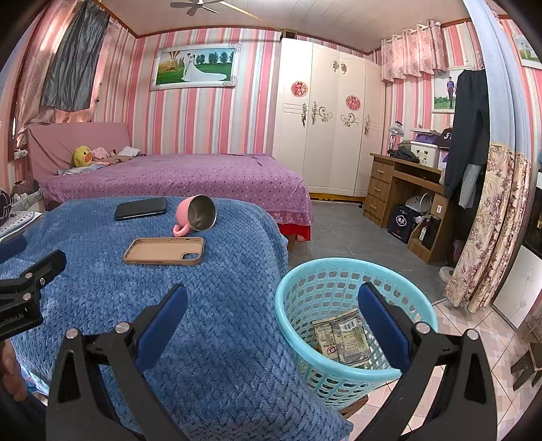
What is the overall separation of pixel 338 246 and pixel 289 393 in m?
1.456

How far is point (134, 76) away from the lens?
6.971 ft

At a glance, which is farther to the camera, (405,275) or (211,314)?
(405,275)

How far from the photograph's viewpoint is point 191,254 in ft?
1.125

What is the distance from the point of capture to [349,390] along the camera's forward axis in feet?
0.602

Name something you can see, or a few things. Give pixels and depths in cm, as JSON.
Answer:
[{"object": "turquoise basket", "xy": [301, 299], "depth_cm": 35.7}]

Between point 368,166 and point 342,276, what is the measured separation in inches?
107.07

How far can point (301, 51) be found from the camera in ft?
6.411

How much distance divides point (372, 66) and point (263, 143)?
2.062 m

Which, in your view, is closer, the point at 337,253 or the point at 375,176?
the point at 337,253

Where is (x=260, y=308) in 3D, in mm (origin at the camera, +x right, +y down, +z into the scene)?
(-14, 106, 245)

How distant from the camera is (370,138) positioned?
8.178ft

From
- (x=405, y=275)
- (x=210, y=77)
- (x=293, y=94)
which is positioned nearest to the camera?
(x=405, y=275)

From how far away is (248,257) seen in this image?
13.76 inches

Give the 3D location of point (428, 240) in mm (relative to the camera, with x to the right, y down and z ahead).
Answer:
(1272, 139, 1342)

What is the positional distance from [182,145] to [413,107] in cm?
322.8

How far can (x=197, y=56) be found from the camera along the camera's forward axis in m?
2.216

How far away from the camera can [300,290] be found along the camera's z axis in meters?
0.345
